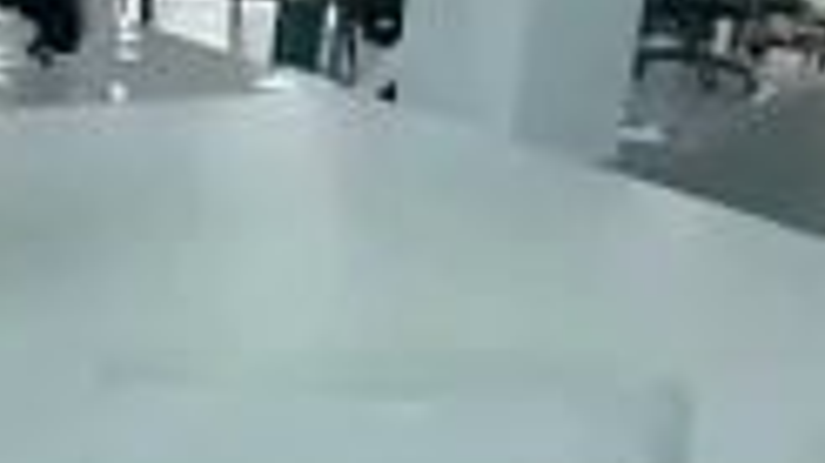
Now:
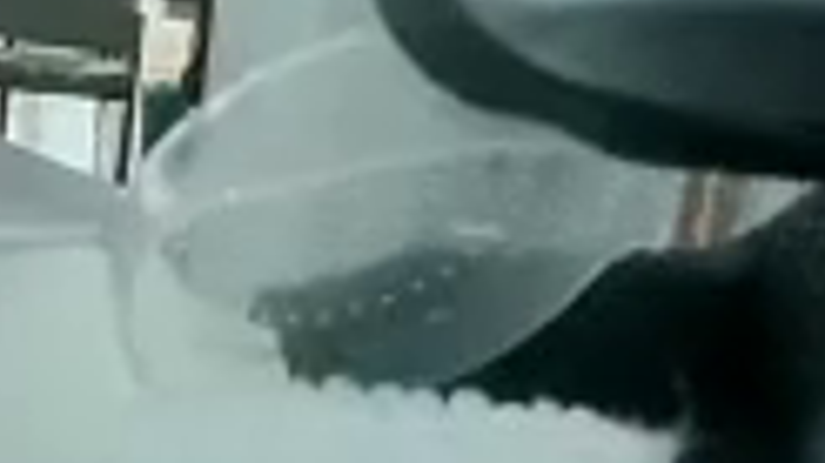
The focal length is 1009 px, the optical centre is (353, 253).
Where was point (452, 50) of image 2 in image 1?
moved
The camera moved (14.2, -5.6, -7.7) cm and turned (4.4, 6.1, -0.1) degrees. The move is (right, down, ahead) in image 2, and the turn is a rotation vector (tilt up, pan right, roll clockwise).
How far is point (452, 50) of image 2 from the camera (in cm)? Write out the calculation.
In image 1: it moved, so can't triangulate
Depth ≈ 7.7 cm
